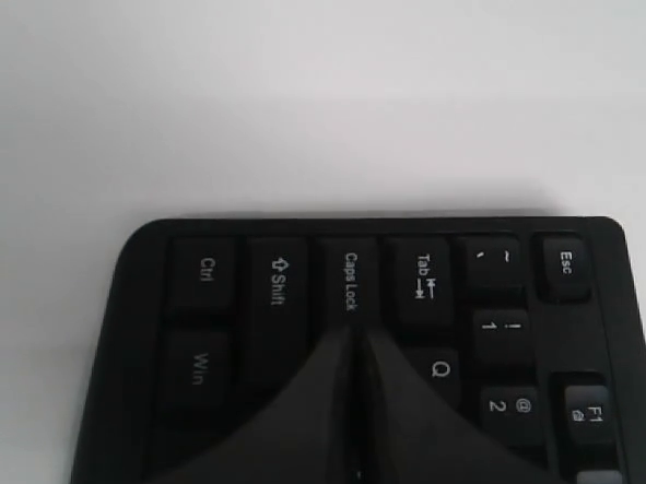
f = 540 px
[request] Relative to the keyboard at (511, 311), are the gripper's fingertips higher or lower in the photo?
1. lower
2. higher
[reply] 1. lower
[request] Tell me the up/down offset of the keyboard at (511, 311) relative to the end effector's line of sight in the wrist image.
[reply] up 8 millimetres
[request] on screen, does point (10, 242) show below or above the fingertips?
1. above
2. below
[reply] 1. above
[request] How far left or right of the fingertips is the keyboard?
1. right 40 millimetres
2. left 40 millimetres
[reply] 1. right 40 millimetres
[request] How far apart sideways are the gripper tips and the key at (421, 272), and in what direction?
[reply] right 18 millimetres
